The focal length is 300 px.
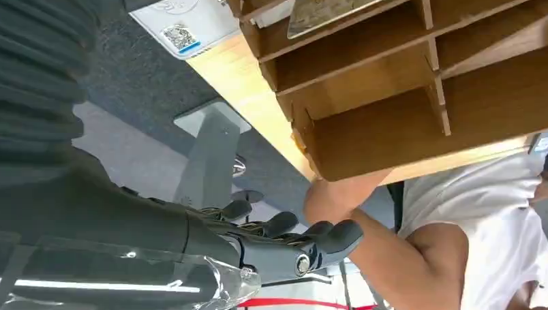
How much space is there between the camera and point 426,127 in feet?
0.715

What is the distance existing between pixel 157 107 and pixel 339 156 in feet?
4.469

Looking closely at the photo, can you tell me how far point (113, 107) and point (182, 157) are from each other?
0.517 m

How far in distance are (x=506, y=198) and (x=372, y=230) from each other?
1.004 feet

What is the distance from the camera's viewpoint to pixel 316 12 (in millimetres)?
128

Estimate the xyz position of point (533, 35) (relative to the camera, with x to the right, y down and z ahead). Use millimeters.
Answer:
(180, -83, 200)

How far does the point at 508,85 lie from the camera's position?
20.5 centimetres

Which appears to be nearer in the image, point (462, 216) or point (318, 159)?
point (318, 159)

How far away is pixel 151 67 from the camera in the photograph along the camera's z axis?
1.224 meters

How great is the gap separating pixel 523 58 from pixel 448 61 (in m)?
0.081

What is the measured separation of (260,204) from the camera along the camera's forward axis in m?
2.619

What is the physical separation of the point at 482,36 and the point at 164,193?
229.7 centimetres

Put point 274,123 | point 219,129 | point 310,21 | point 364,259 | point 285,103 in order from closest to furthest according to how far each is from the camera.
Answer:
1. point 310,21
2. point 285,103
3. point 274,123
4. point 364,259
5. point 219,129

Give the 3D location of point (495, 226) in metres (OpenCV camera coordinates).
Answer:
(0.444, 0.143, 0.576)

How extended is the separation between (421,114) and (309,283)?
4711 mm

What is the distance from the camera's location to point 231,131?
1483 mm

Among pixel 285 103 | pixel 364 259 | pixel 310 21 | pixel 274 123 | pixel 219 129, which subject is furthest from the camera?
pixel 219 129

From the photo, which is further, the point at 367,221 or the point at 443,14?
the point at 367,221

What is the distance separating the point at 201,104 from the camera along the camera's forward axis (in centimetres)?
143.3

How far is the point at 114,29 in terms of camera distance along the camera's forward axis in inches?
42.10

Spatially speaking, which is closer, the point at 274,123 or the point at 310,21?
the point at 310,21

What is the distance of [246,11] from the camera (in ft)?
0.564

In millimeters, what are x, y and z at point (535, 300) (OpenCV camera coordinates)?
(520, 290, 572)
